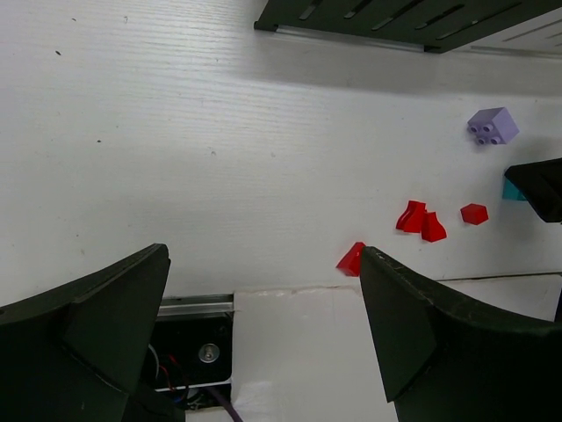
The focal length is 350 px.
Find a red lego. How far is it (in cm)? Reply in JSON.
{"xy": [475, 214], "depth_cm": 36.2}
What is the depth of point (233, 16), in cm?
28.9
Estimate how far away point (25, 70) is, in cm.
26.3
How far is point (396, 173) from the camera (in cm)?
35.1
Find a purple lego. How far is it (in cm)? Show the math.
Location: (493, 127)
Opposite edges: (491, 109), (495, 144)
Span in pixels = sqrt((495 - 491)^2 + (144 - 109)^2) = 35 px
True span ≈ 3.5 cm
Distance from the camera = focal length * true span / span in pixels = 350 * 3.5 / 35 = 35.0 cm
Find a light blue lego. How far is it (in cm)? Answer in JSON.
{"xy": [512, 193], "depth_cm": 38.6}
